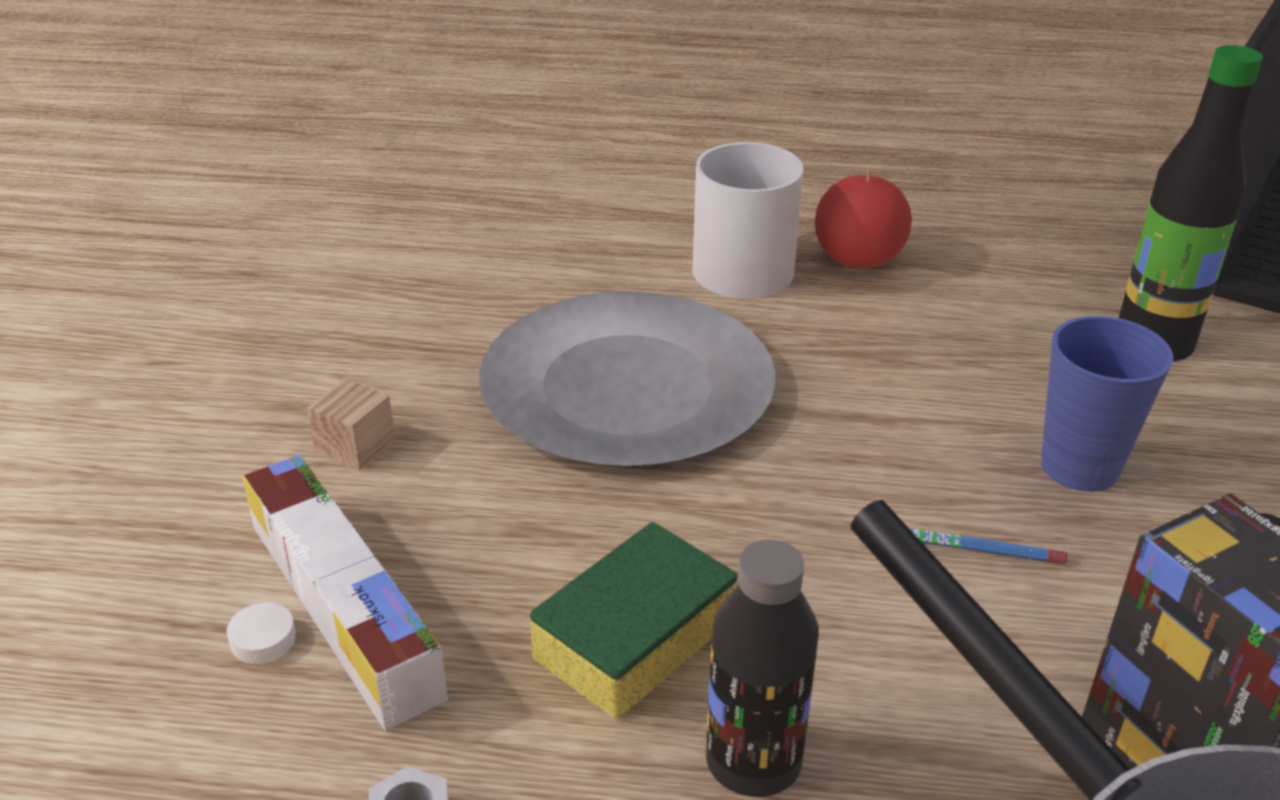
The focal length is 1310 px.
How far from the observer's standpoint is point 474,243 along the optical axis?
3.683 feet

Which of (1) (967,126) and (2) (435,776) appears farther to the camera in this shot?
(1) (967,126)

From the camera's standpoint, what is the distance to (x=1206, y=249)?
3.048 ft

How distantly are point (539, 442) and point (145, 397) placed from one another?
29.8 cm

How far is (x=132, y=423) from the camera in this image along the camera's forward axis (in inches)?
36.21

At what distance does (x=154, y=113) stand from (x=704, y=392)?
0.720 m

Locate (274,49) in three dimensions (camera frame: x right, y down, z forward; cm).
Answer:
(-41.0, -39.3, 146.3)

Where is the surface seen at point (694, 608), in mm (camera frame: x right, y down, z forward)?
(30, 116, 728)

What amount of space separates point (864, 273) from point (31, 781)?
2.348 ft

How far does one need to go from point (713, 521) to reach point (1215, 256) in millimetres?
418

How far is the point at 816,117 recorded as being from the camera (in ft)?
4.361

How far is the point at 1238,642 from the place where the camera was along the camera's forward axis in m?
0.582

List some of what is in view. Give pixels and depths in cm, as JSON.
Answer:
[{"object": "pencil", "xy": [991, 546], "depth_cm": 81.5}, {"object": "box", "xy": [347, 592], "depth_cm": 72.7}]

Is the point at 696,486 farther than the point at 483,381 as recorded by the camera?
No

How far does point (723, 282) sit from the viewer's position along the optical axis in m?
1.051

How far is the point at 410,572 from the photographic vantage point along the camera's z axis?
0.803m

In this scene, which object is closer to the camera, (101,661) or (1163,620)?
(1163,620)

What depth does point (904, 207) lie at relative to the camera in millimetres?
1058
